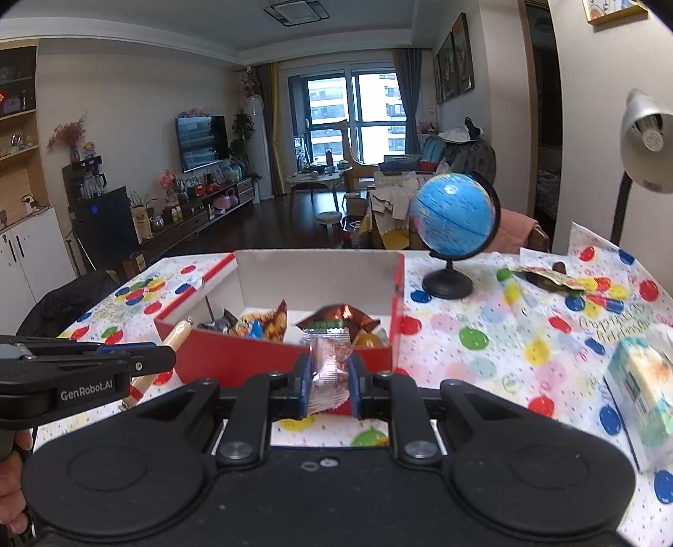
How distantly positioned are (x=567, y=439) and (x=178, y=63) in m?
4.379

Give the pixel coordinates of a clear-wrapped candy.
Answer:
[328, 370]

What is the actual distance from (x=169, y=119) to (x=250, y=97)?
5.591 feet

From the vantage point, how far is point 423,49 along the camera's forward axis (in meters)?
3.524

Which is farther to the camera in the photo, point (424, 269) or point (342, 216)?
point (342, 216)

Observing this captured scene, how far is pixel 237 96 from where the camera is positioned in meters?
4.210

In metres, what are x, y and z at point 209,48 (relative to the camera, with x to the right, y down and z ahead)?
(-1.573, -3.096, 2.975)

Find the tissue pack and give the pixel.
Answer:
(644, 396)

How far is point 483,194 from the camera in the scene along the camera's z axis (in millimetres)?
440

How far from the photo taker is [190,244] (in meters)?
3.158

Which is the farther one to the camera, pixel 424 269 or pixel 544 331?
pixel 424 269

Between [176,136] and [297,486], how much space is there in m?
4.001

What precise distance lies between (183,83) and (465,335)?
4191 millimetres

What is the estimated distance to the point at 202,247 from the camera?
10.156ft

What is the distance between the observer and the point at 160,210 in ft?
9.794

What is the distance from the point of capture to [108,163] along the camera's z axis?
2.218m

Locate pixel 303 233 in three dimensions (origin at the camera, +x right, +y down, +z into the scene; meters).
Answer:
(-0.276, -0.543, 3.210)

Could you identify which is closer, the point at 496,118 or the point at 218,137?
the point at 496,118

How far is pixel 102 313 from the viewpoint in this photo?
58.0 cm
